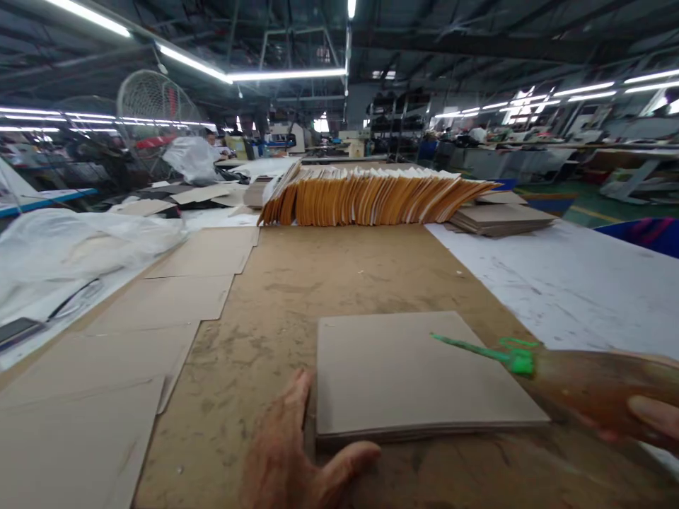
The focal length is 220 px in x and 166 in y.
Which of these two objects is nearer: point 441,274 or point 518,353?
point 518,353

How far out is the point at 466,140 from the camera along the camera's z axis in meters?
5.943

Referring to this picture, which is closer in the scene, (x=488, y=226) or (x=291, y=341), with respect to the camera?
(x=291, y=341)

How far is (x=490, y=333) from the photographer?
0.354 meters

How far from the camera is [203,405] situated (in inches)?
10.08

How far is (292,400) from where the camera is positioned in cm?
21.7

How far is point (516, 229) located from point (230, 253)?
805 mm

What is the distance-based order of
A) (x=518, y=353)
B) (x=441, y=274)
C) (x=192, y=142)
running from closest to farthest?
1. (x=518, y=353)
2. (x=441, y=274)
3. (x=192, y=142)

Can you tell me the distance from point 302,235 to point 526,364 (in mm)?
598

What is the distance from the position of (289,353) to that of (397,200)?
1.963 feet

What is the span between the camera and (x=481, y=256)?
570 mm

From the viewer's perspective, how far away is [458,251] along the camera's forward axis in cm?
59.1

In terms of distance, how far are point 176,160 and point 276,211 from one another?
87.0 centimetres

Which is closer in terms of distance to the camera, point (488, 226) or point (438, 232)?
point (488, 226)

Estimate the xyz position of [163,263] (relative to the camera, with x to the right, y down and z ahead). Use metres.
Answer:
(-0.446, 0.031, 0.530)

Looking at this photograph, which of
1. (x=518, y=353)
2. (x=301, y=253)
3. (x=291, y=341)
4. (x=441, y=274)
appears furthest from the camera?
(x=301, y=253)

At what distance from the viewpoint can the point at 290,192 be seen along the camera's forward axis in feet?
2.143

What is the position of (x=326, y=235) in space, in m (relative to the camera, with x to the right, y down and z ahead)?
(-0.043, -0.079, 0.685)

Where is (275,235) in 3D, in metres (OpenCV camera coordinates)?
(-0.203, -0.080, 0.685)

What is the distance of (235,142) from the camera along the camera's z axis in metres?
2.830

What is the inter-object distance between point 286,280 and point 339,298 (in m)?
0.127

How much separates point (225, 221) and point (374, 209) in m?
0.564

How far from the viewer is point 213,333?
34.9 cm
